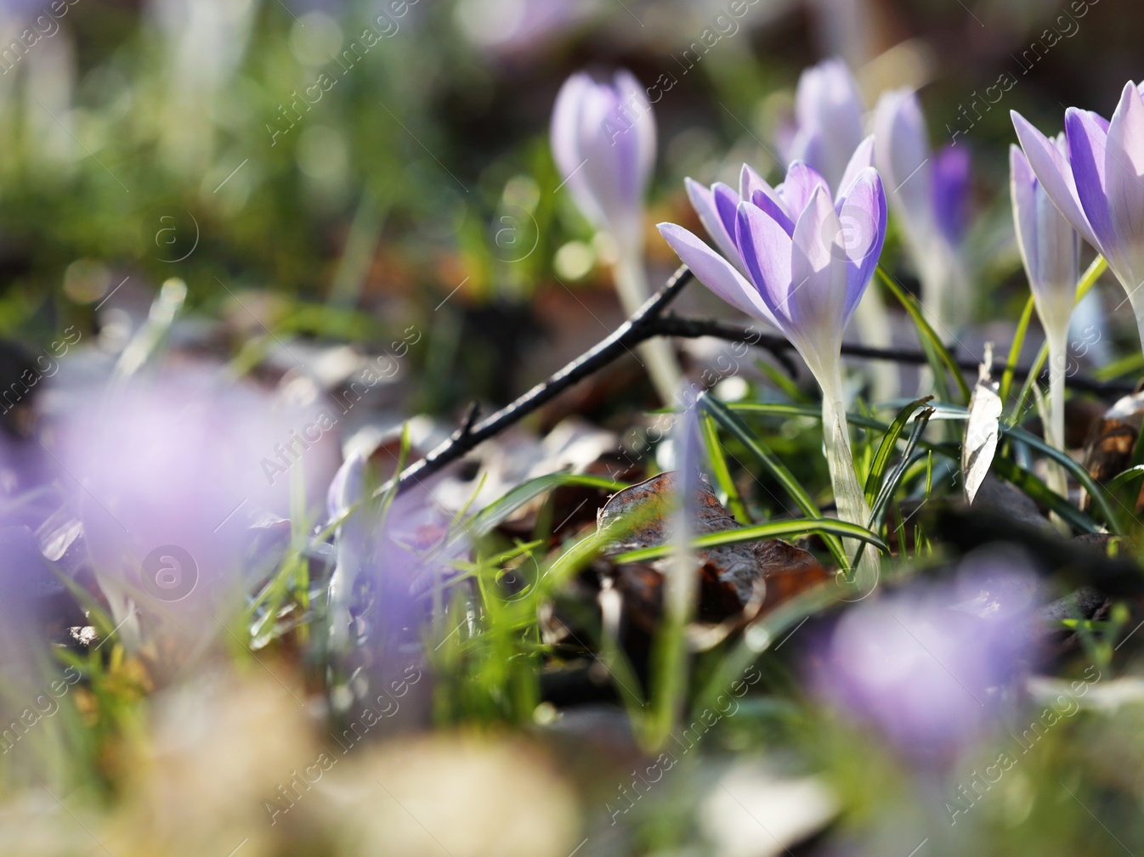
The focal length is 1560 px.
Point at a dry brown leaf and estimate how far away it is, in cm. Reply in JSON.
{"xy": [717, 565], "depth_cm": 28.8}
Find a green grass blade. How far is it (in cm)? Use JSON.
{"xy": [765, 534], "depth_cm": 26.8}
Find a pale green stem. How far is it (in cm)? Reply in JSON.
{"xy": [675, 632], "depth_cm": 24.8}
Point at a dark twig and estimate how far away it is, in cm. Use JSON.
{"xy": [634, 337], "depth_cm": 32.4}
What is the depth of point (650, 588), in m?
0.277
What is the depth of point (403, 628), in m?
0.277
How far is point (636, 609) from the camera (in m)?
0.275
